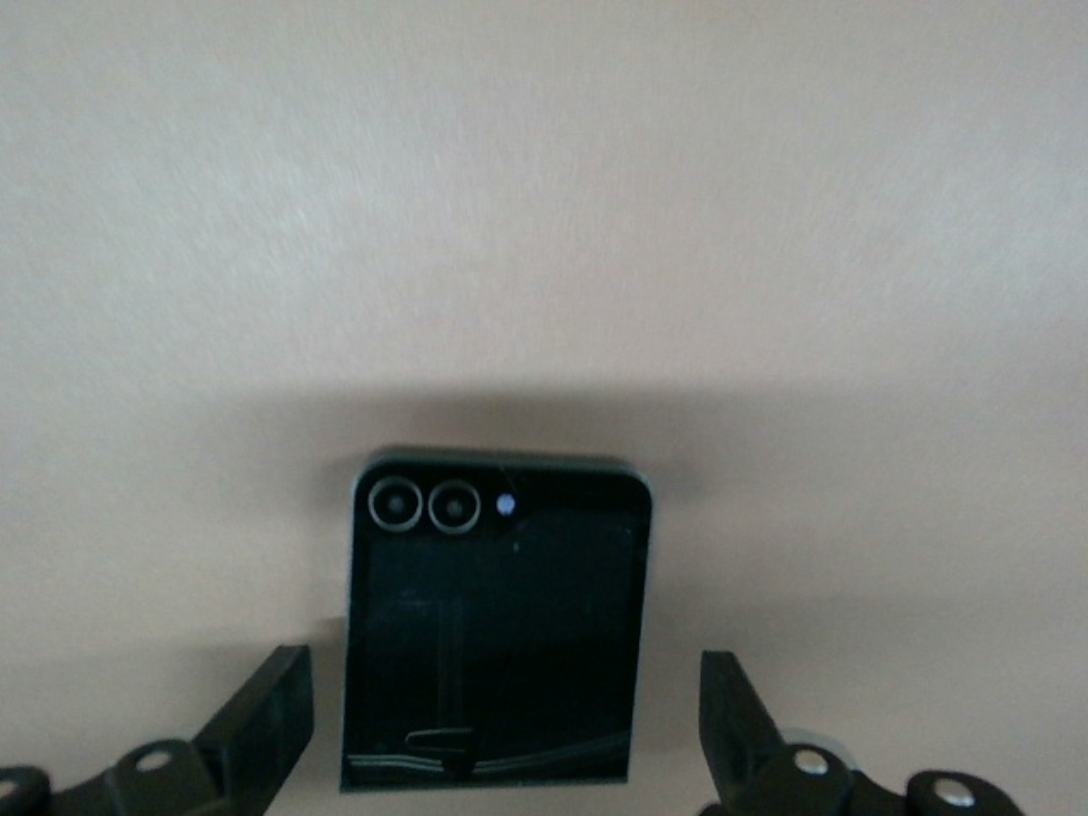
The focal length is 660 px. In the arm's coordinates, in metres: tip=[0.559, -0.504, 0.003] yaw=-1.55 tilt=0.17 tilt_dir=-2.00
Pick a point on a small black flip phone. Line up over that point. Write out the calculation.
Small black flip phone: at (497, 631)
Spot straight below the gripper: (507, 664)
Error right in the image ≈ -0.002 m
Error up in the image ≈ 0.009 m
Image right, in the arm's axes = (cos(yaw), sin(yaw)) = (cos(-1.55), sin(-1.55)) = (0.021, -1.000)
Image up, in the arm's axes = (-sin(yaw), cos(yaw)) = (1.000, 0.021)
Move = error right · image right + error up · image up = -0.002 · (0.021, -1.000) + 0.009 · (1.000, 0.021) = (0.009, 0.002) m
Goal = tip + move = (0.559, -0.504) + (0.009, 0.002) = (0.568, -0.502) m
Length of the move = √(0.009² + 0.002²) = 0.009 m
Lined up before moving (within 0.02 m)? 0.009 < 0.02, so yes
